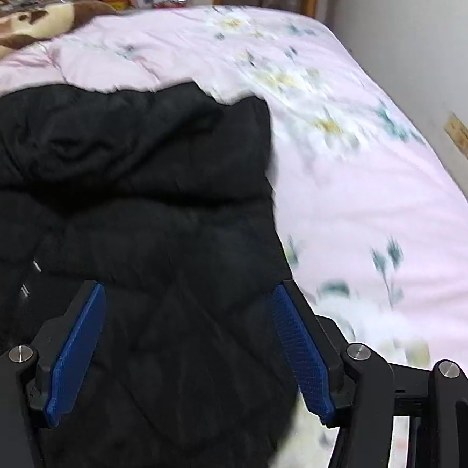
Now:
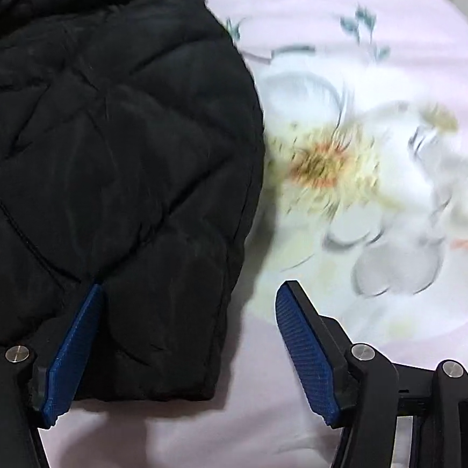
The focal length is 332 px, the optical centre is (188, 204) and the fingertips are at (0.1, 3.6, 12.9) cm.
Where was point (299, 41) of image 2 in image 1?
[340, 275]
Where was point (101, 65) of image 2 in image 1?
[198, 292]
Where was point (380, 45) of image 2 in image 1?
[396, 287]
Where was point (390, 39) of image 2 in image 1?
[409, 275]
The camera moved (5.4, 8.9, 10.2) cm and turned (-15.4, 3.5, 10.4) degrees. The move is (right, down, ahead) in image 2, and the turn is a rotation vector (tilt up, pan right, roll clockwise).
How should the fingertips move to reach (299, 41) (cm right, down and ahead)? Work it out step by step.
In image 1: (340, 275)
Lens distortion: too large to triangulate
Depth by eye ≈ 22.5 cm
Right of the camera ≈ 8.6 cm
Down from the camera ≈ -12.7 cm
From the fingertips = (right, down, depth) - fingertips = (8.6, -12.7, 22.5) - (0.1, 3.6, 12.9) = (8.5, -16.3, 9.6) cm
Would closing now pinch that exact spot? no
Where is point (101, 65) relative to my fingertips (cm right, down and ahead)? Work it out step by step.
In image 1: (198, 292)
Lens distortion: too large to triangulate
Depth by eye ≈ 19.3 cm
Right of the camera ≈ -5.5 cm
Down from the camera ≈ -8.8 cm
From the fingertips = (right, down, depth) - fingertips = (-5.5, -8.8, 19.3) - (0.1, 3.6, 12.9) = (-5.6, -12.4, 6.4) cm
Would closing now pinch that exact spot? no
